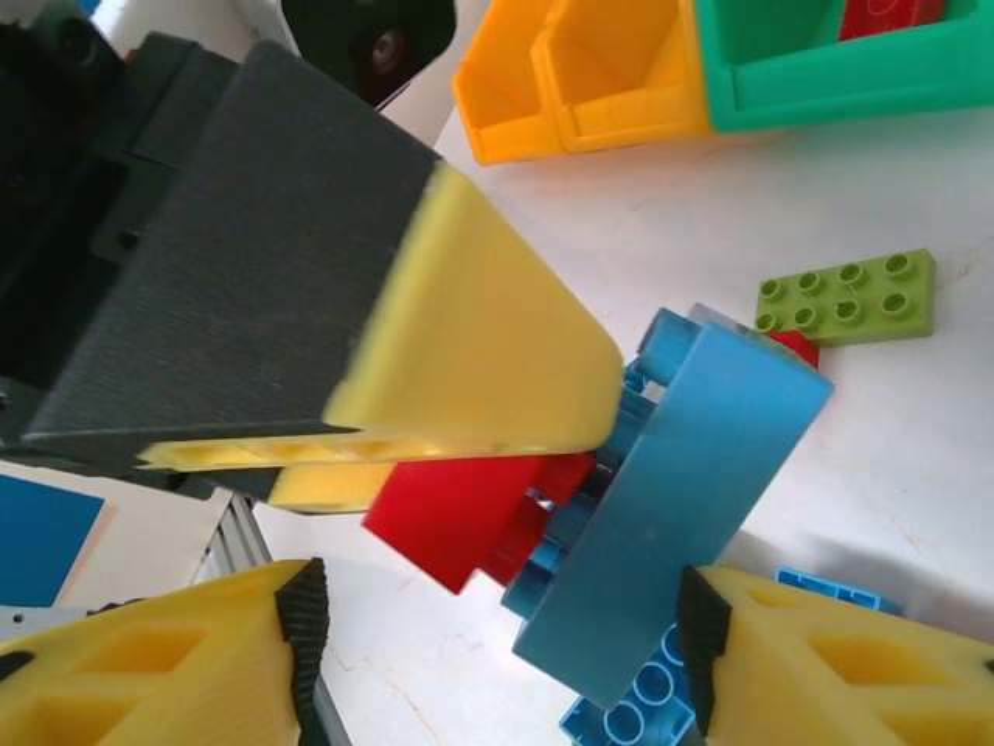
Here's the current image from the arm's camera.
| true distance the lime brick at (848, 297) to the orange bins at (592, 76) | 231 millimetres |
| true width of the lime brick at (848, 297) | 33 millimetres |
